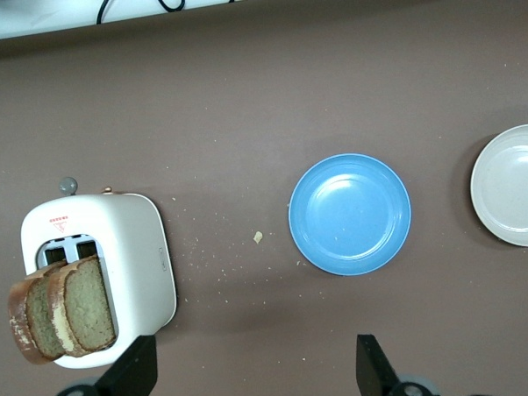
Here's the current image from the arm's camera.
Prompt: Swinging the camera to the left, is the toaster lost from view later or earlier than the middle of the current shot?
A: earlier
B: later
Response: B

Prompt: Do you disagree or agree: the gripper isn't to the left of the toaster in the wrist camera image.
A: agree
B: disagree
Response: A

